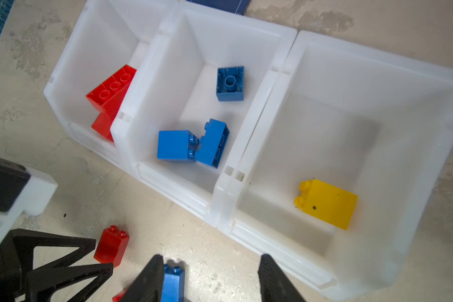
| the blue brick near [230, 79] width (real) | 3.2 cm |
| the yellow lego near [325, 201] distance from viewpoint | 17.1 cm |
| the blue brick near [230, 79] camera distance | 22.3 cm |
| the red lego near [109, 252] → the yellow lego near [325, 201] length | 25.9 cm |
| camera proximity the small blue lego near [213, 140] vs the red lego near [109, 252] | The small blue lego |
